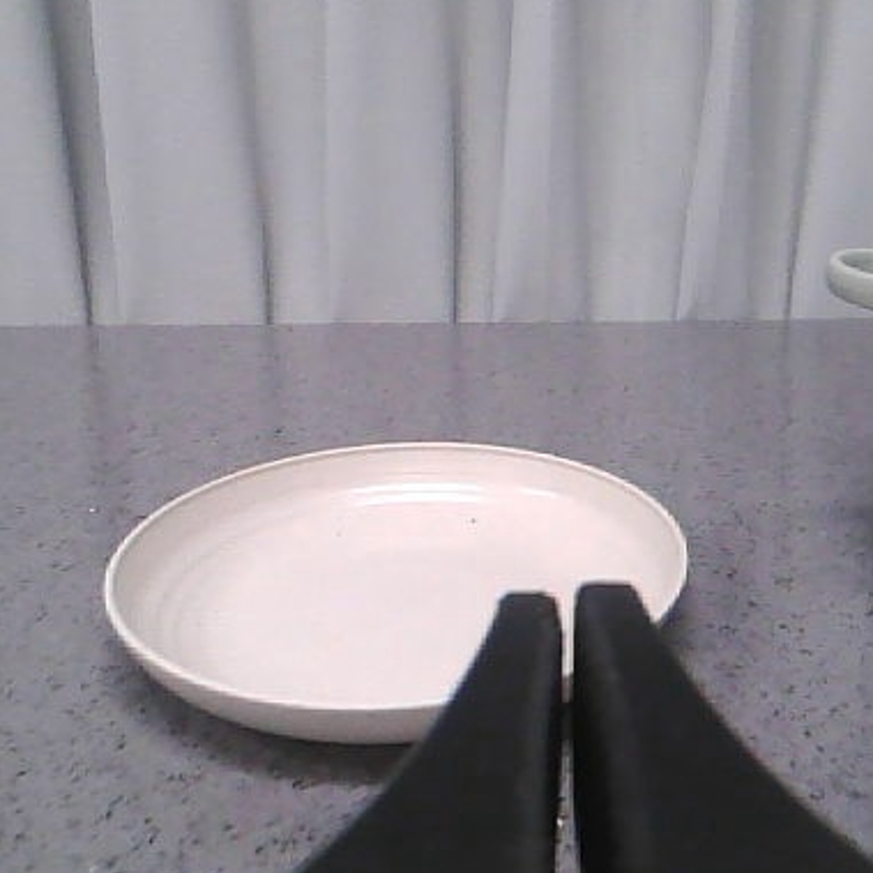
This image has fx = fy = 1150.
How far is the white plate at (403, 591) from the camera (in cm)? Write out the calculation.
Actual size ≈ 18.1 cm
Edge pixels: (104, 591), (678, 591)
Size in pixels = 678 − 104 = 574 px
Distance = focal length × actual size ÷ size in pixels = 1150 × 18.1 ÷ 574 = 36.3 cm
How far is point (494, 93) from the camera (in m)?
0.768
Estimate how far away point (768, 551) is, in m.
0.457
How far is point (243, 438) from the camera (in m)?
0.576
